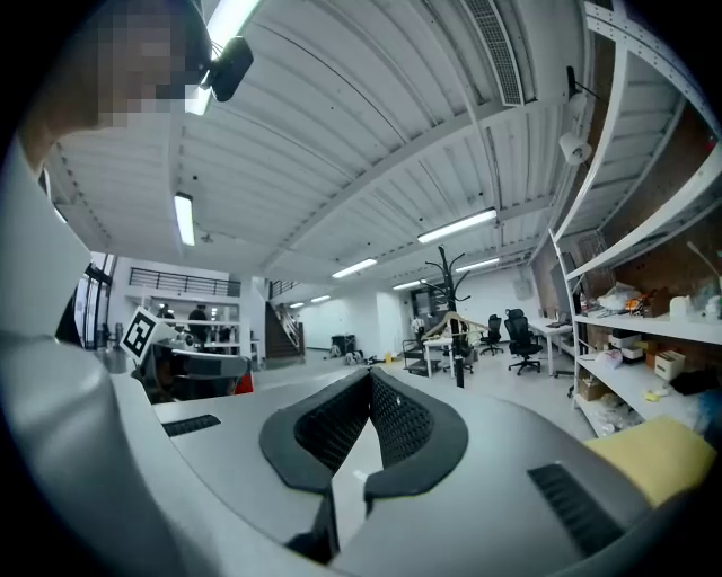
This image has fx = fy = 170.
<question>How far into the scene is the distant rack @ (458, 354), counting from the camera? In cm, please. Digits only.</question>
<answer>100</answer>
<question>How far into the scene is pixel (314, 219), counting from the camera? In cm, please. Digits only.</question>
<answer>236</answer>
<question>How far into the scene is pixel (345, 237), counting from the camera? In cm, please. Digits only.</question>
<answer>315</answer>
<question>How far into the scene is pixel (300, 329), counting from the camera? In cm, please. Digits only.</question>
<answer>607</answer>
<question>How far into the scene is pixel (373, 316), counting from the camera? In cm, please. Digits only.</question>
<answer>533</answer>
<question>How far into the scene is pixel (300, 161), counting from the camera? In cm, please. Digits only.</question>
<answer>149</answer>
